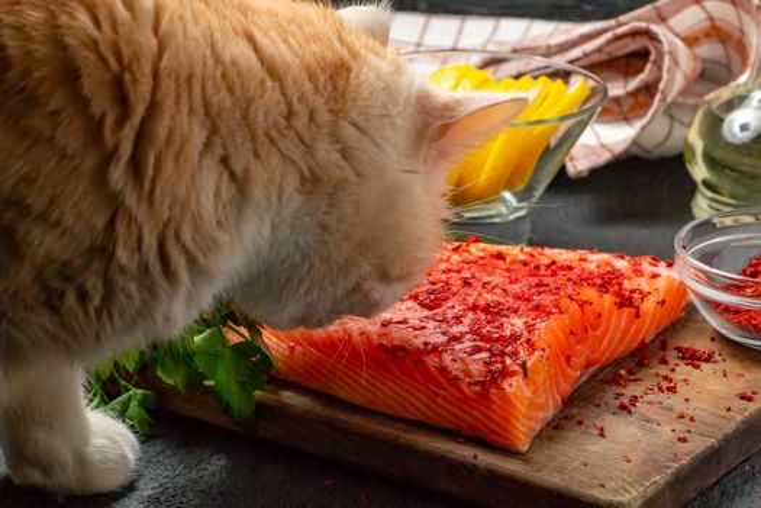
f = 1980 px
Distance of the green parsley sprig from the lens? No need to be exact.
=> 0.81 metres
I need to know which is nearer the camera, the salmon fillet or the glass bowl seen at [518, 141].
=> the salmon fillet
